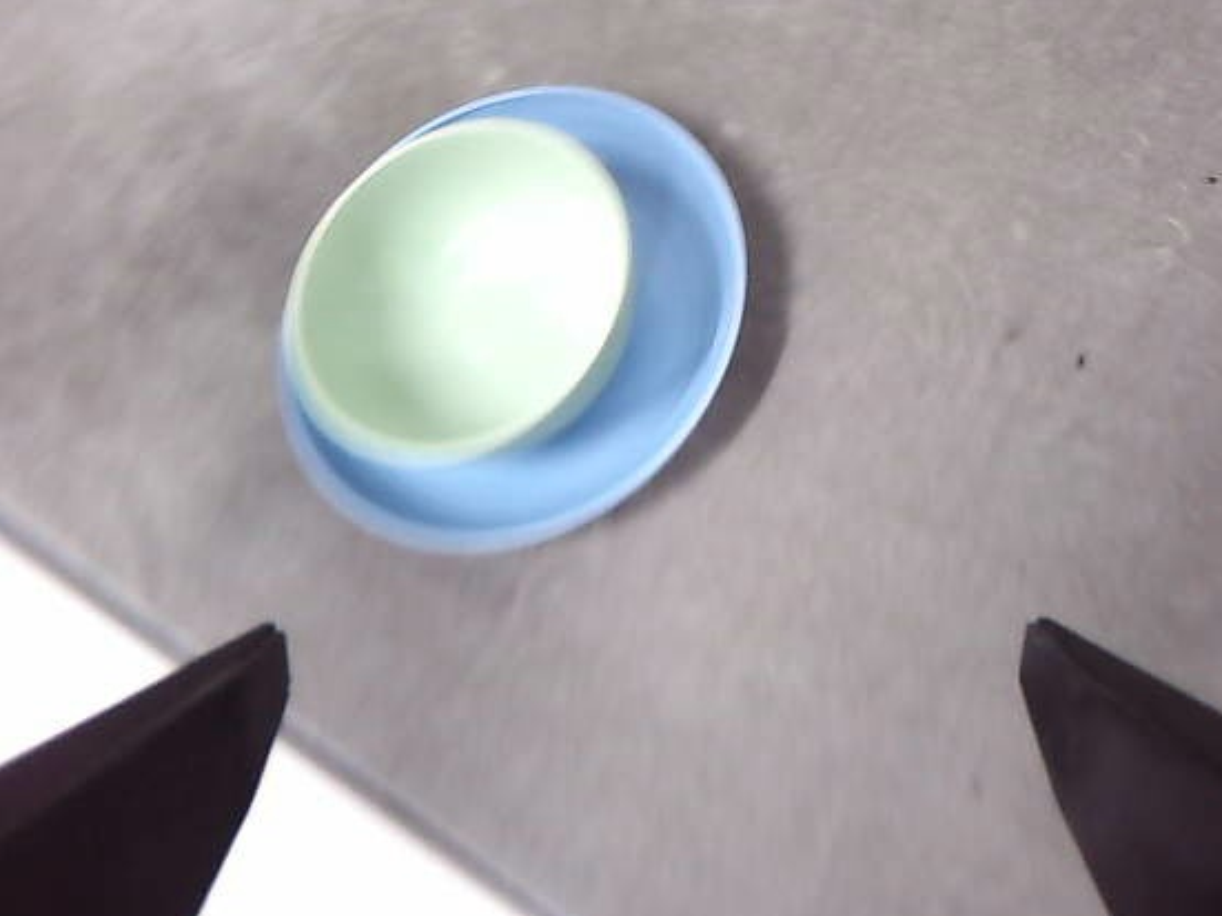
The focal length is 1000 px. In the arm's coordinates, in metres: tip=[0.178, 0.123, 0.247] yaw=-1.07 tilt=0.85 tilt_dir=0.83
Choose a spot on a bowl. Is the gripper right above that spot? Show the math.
Bowl: at (462, 289)
Spot straight below the gripper: (896, 782)
Gap right in the picture ≈ -0.157 m
Gap up in the picture ≈ 0.196 m
Picture right, in the arm's axes = (cos(yaw), sin(yaw)) = (cos(-1.07), sin(-1.07)) = (0.480, -0.877)
Picture up, in the arm's axes = (-sin(yaw), cos(yaw)) = (0.877, 0.480)
Move = gap right · picture right + gap up · picture up = -0.157 · (0.480, -0.877) + 0.196 · (0.877, 0.480) = (0.097, 0.232) m
New position = tip + move = (0.178, 0.123) + (0.097, 0.232) = (0.275, 0.355) m
Length of the move = √(0.097² + 0.232²) = 0.251 m
Lined up (within 0.02 m)? 0.251 ≥ 0.02, so no
